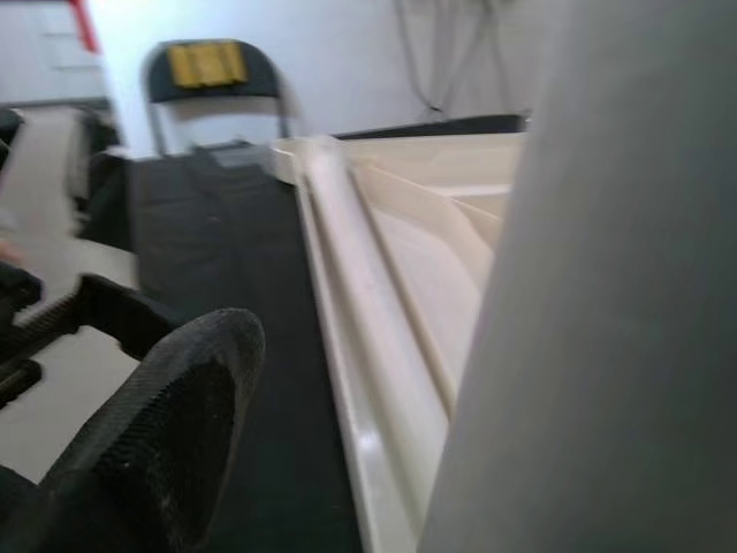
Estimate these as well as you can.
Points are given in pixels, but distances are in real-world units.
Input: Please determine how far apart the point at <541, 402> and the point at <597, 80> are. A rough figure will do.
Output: The distance is about 62 mm.
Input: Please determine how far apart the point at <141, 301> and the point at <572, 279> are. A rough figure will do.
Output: The distance is about 179 mm.
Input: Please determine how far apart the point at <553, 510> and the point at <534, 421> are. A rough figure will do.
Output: The distance is about 12 mm.
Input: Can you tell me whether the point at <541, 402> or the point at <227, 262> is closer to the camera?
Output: Looks like the point at <541, 402>.
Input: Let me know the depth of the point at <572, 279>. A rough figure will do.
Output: Roughly 63 mm.
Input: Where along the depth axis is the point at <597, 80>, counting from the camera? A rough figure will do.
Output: Looks like 87 mm.
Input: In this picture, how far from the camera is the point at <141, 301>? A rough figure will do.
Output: Depth: 193 mm.
